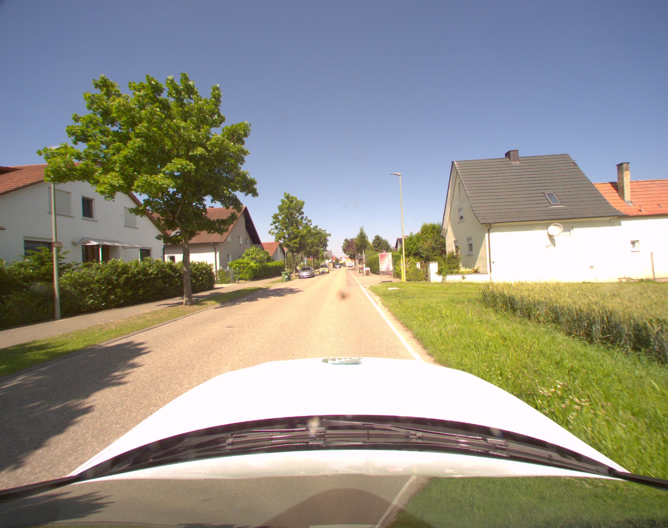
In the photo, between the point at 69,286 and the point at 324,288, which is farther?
the point at 324,288

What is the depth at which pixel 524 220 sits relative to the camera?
17050mm

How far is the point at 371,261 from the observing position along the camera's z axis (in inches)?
1354

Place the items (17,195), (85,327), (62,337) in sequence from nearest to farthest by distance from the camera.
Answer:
1. (62,337)
2. (85,327)
3. (17,195)

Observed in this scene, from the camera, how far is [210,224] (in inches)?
473

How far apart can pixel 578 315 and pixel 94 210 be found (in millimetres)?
22698

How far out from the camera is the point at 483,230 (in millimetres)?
18017

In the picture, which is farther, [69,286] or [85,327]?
[69,286]

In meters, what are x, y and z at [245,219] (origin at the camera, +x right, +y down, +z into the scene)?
(-13.58, -6.17, 36.37)

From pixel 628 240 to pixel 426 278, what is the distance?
1365 cm

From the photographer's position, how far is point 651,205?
1774cm

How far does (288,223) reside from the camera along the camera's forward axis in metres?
33.9

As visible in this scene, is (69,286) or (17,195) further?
(17,195)

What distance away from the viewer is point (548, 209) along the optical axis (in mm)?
17872

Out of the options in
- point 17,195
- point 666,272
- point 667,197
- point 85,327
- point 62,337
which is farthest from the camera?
point 667,197

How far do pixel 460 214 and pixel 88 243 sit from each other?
2634 centimetres

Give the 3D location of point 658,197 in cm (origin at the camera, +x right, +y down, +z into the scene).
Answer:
(2321, -467, 1813)

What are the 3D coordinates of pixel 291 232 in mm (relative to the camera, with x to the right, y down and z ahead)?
(-6712, -4245, 35890)

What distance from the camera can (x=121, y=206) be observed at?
677 inches

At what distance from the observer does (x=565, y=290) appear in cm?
629

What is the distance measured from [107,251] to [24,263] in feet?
21.3

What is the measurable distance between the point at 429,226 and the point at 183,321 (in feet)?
93.1

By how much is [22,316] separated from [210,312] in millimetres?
5899
